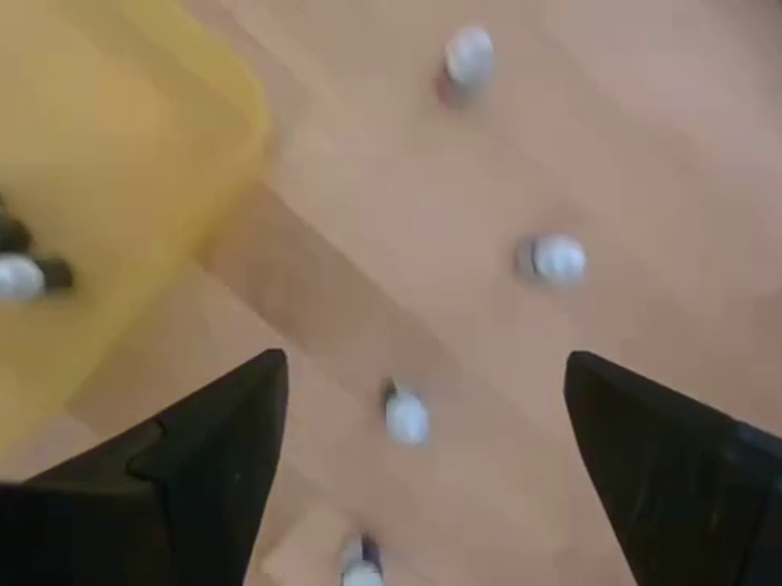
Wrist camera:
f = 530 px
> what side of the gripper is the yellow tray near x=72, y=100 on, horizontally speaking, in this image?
Left
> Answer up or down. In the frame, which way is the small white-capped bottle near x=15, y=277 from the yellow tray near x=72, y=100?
Down
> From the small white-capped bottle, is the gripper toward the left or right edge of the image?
Right
